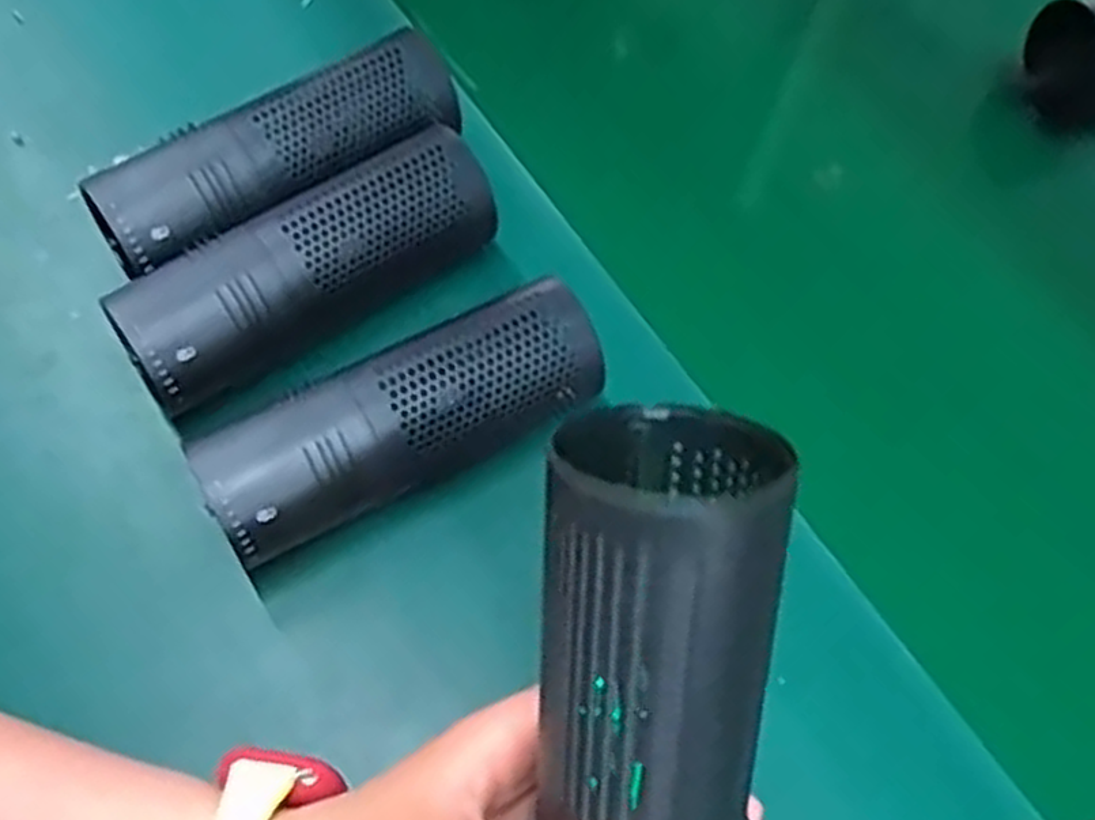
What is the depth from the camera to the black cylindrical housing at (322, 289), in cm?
43.2
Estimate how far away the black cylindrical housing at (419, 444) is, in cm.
40.5
